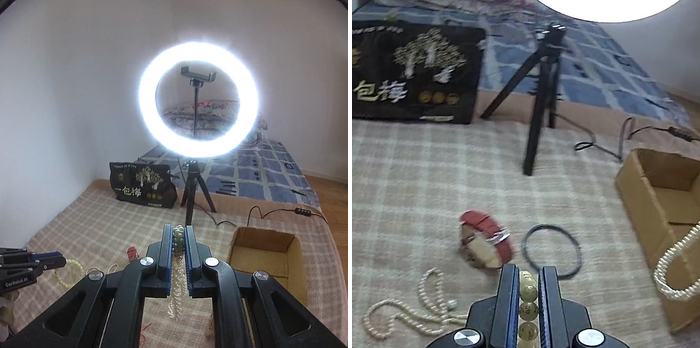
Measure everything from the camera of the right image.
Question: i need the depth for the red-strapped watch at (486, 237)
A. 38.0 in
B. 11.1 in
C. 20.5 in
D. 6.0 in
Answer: B. 11.1 in

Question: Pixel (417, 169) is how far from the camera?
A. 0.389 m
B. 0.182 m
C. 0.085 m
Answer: A. 0.389 m

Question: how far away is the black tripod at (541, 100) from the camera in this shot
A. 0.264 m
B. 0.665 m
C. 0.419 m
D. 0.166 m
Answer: C. 0.419 m

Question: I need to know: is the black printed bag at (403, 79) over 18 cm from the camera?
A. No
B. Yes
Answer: B. Yes

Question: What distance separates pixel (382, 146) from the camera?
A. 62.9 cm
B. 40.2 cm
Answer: B. 40.2 cm

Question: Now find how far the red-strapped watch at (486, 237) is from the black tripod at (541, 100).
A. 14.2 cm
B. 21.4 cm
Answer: B. 21.4 cm

